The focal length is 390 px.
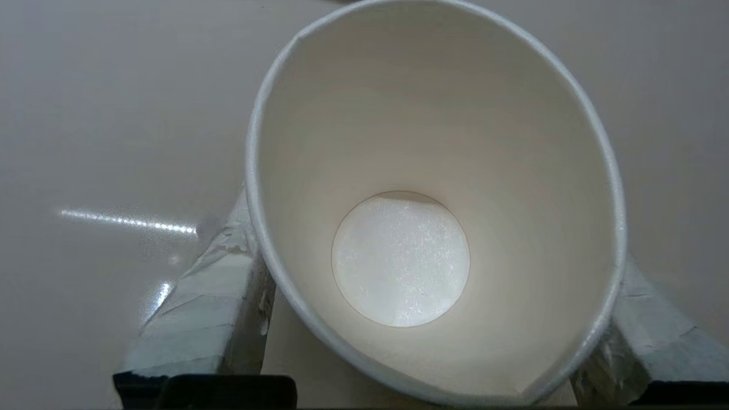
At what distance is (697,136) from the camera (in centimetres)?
17.5

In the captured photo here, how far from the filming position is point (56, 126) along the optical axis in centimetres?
18.8

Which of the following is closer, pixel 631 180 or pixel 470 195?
pixel 470 195

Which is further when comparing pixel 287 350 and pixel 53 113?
pixel 53 113

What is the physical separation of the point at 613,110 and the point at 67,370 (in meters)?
0.258

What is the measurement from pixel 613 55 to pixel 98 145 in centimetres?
25.4

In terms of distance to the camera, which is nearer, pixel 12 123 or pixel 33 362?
pixel 33 362

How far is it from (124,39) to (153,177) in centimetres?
8.5

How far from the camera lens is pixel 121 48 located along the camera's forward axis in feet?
0.667

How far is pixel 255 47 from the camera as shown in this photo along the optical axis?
7.90 inches

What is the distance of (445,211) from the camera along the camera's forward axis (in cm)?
15.6

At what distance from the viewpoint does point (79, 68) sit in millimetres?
200

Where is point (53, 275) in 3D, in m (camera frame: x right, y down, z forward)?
(-0.129, 0.029, 0.163)

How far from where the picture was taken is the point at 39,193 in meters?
0.176

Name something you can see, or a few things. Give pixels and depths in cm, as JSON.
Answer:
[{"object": "empty cup", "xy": [406, 172], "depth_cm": 14.2}]

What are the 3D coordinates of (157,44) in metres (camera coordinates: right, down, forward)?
(-0.107, -0.083, 0.203)

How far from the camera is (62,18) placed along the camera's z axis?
0.211 meters

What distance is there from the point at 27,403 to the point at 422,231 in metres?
0.162
